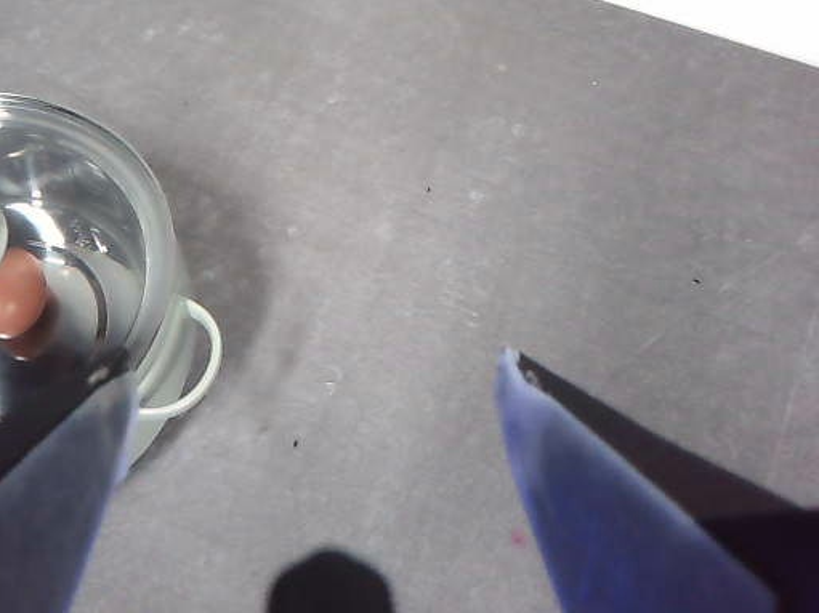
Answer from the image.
With y pointing up, when moving the mouse from the lid to the egg at (8, 301), is the vertical offset positive or negative?
=> negative
A stop to keep the egg at (8, 301) from being dragged toward the gripper should go on which side of the egg at (8, 301), right or left, in the camera's view?
=> right
Holding the gripper still, which way must the lid be shifted, left or right as the camera sees it, to end up at the gripper?
=> right
If the lid slid sideways at a constant speed, which way, left or right, would get it out of the photo later?
=> right
